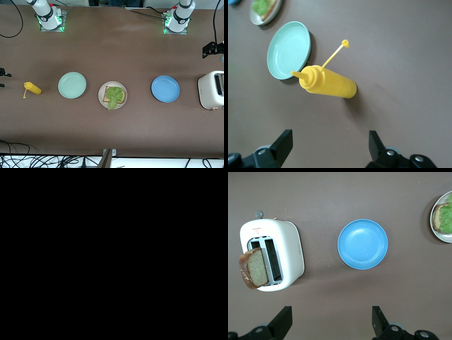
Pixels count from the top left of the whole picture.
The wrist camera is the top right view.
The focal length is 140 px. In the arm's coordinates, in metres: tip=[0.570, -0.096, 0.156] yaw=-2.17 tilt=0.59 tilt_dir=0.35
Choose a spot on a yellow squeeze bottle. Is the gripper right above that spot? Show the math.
Yellow squeeze bottle: pixel (327, 82)
Where the gripper would land: (369, 124)
Gap right in the picture ≈ -0.028 m
Gap up in the picture ≈ 0.074 m
Picture right, in the arm's axes = (cos(yaw), sin(yaw)) = (cos(-2.17), sin(-2.17)) = (-0.564, -0.826)
Picture up, in the arm's axes = (-sin(yaw), cos(yaw)) = (0.826, -0.564)
Move = gap right × picture right + gap up × picture up = -0.028 × (-0.564, -0.826) + 0.074 × (0.826, -0.564) = (0.077, -0.019) m
New position = tip + move = (0.570, -0.096) + (0.077, -0.019) = (0.647, -0.115) m
Length of the move = √(0.077² + (-0.019)²) = 0.079 m
Lined up (within 0.02 m)? 0.079 ≥ 0.02, so no
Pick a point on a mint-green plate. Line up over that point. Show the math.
Mint-green plate: pixel (289, 49)
Where the gripper would land: (369, 124)
Gap right in the picture ≈ -0.263 m
Gap up in the picture ≈ 0.244 m
Picture right, in the arm's axes = (cos(yaw), sin(yaw)) = (cos(-2.17), sin(-2.17)) = (-0.564, -0.826)
Picture up, in the arm's axes = (-sin(yaw), cos(yaw)) = (0.826, -0.564)
Move = gap right × picture right + gap up × picture up = -0.263 × (-0.564, -0.826) + 0.244 × (0.826, -0.564) = (0.350, 0.080) m
New position = tip + move = (0.570, -0.096) + (0.350, 0.080) = (0.920, -0.016) m
Length of the move = √(0.350² + 0.080²) = 0.359 m
Already lined up (within 0.02 m)? 0.359 ≥ 0.02, so no
